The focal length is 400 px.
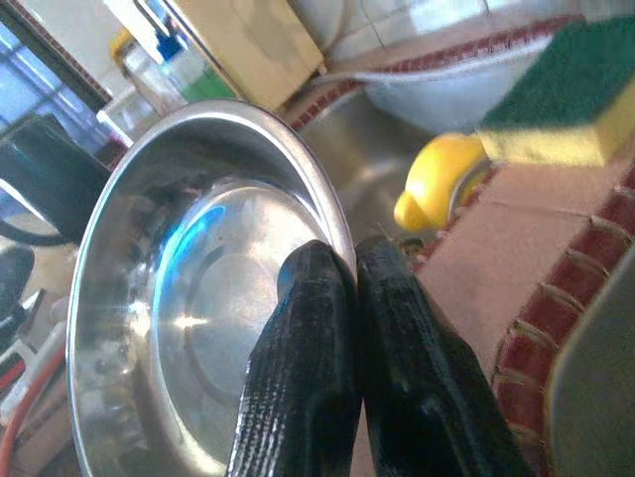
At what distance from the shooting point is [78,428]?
0.510ft

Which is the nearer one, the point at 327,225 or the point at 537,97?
the point at 327,225

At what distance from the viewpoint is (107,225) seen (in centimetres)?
17.1

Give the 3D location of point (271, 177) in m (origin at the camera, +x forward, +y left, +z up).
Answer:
(0.145, 0.017, 0.021)

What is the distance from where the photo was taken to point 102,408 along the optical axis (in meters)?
0.164

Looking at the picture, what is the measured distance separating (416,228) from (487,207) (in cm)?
21.0

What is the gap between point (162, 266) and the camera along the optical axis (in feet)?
0.608

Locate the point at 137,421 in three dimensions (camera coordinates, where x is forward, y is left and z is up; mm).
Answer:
(166, 75, -78)

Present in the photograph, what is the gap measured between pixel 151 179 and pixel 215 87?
439 mm

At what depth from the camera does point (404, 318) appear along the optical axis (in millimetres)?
67

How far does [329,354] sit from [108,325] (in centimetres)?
15.3

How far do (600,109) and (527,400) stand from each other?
132 millimetres

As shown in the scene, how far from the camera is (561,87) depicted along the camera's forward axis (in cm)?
20.5

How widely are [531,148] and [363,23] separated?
1.532 feet

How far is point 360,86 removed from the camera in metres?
0.556

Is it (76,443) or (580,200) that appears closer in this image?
(76,443)

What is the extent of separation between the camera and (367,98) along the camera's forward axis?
0.554 m

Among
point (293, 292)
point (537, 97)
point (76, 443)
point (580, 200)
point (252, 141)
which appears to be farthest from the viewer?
point (537, 97)

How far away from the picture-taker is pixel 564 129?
18.5 cm

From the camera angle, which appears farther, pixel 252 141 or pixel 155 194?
pixel 155 194

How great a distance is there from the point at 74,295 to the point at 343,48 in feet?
2.005

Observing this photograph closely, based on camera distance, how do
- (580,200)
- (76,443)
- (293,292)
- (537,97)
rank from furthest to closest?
(537,97)
(580,200)
(76,443)
(293,292)

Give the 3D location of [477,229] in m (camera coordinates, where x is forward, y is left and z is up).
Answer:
(0.203, -0.082, 0.003)
